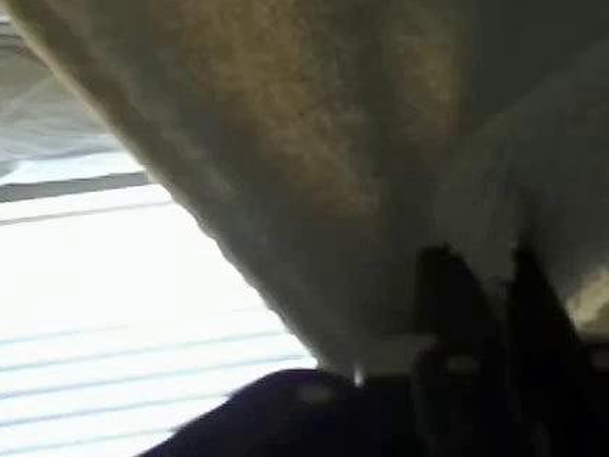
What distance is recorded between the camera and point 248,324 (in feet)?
5.524

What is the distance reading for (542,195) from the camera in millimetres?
167

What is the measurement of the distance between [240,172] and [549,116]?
51mm

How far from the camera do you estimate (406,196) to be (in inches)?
6.83

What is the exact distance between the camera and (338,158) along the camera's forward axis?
0.576 ft

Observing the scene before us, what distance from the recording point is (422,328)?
15.2 centimetres

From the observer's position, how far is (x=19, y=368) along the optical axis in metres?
1.620

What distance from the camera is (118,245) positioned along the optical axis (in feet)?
5.497

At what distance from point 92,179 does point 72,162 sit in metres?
0.247

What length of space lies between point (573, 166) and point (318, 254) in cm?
4.3

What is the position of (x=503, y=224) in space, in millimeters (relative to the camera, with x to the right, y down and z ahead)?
(31, -1, 166)

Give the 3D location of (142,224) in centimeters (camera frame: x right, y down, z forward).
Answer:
(-26.0, -0.8, 168.8)

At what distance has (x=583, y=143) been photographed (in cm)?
16.8

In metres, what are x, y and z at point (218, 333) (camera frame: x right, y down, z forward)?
(-0.137, 0.165, 1.674)

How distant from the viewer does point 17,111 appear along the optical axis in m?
1.311

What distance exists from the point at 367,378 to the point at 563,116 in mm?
61

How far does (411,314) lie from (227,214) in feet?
0.111
